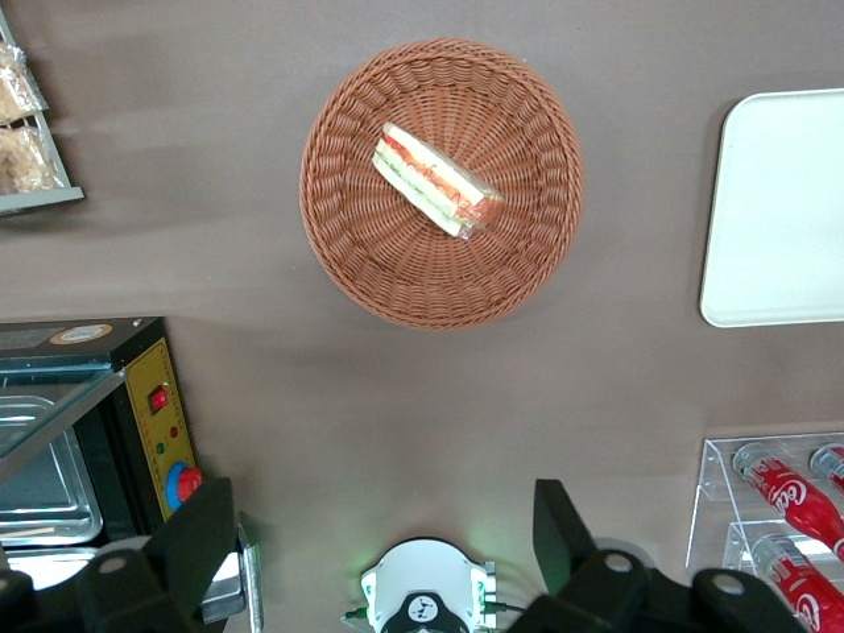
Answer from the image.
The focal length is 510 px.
Using camera axes x right, y down, z forward, what displacement in inches would take the gripper's fingertips to the sandwich?
0.9, -7.3, 12.3
